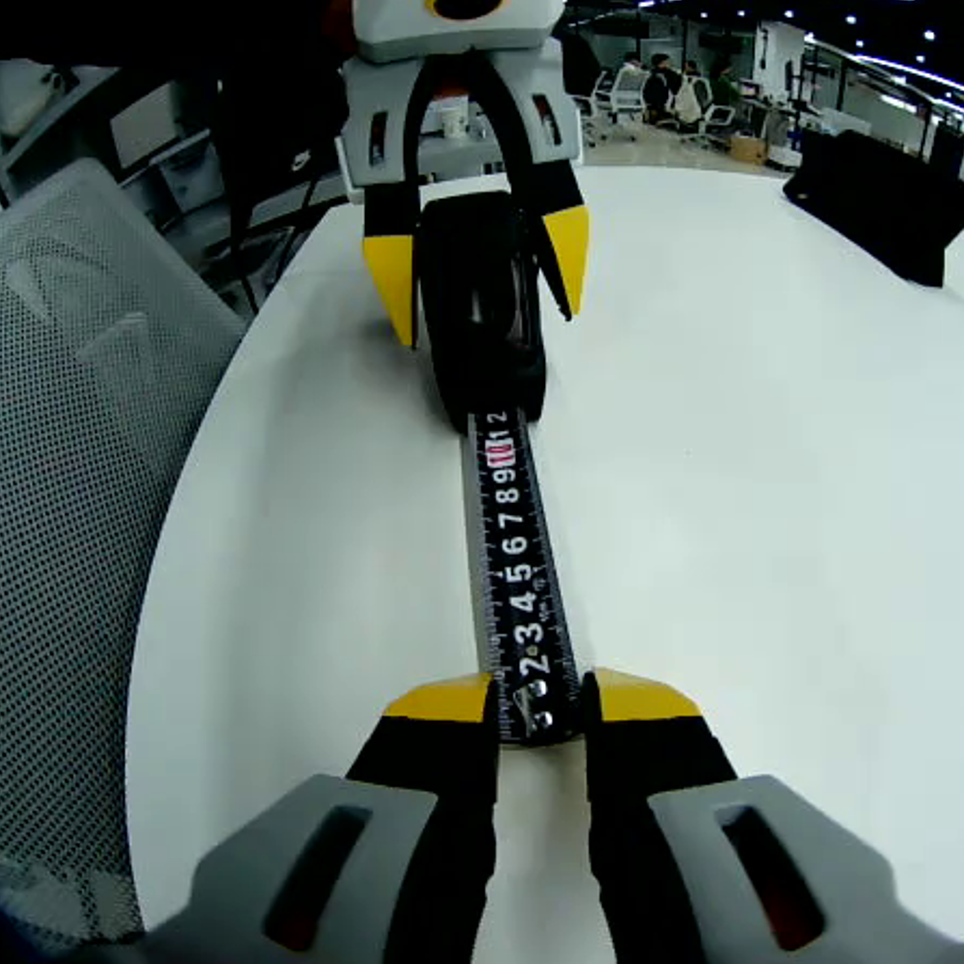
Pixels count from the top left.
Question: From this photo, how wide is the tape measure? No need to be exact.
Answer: 2 cm.

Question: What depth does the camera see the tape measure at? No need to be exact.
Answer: 12 cm.

